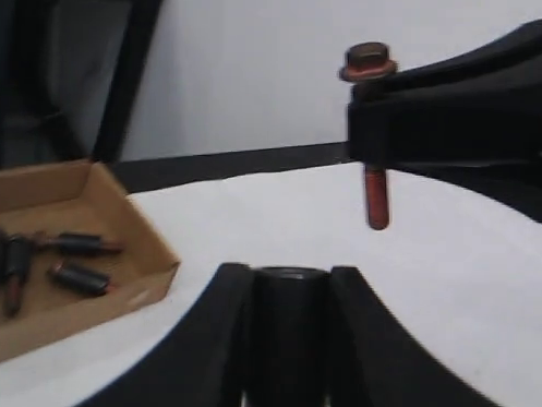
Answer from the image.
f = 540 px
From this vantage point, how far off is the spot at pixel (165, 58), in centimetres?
139.9 cm or so.
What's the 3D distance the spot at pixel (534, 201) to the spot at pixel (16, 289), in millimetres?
371 mm
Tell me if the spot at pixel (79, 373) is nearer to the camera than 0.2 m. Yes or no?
No.
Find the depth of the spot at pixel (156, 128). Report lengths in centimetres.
I'd estimate 147.2 cm.
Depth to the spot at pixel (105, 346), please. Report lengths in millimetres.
Close to 417 mm.
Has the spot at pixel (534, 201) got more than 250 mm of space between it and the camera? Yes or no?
No.
